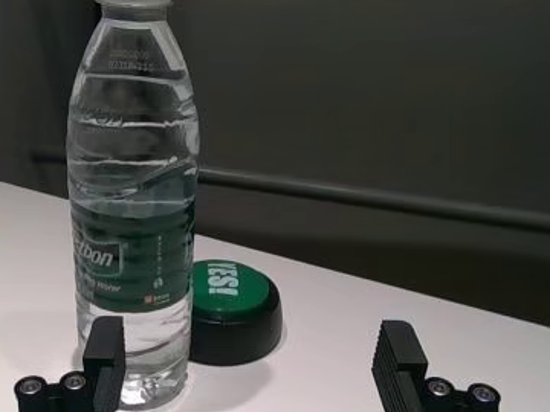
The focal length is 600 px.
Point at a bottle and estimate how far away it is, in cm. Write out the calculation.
Location: (132, 179)
Opposite edges: (67, 180), (196, 180)
Size in pixels = 196 - 67 = 129 px
Real size ≈ 6.0 cm
Distance from the camera = focal length * real size / size in pixels = 600 * 6.0 / 129 = 27.9 cm
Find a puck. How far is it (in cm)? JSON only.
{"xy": [229, 299], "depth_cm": 37.4}
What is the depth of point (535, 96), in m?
0.793
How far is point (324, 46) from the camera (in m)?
0.836
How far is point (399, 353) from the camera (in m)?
0.159
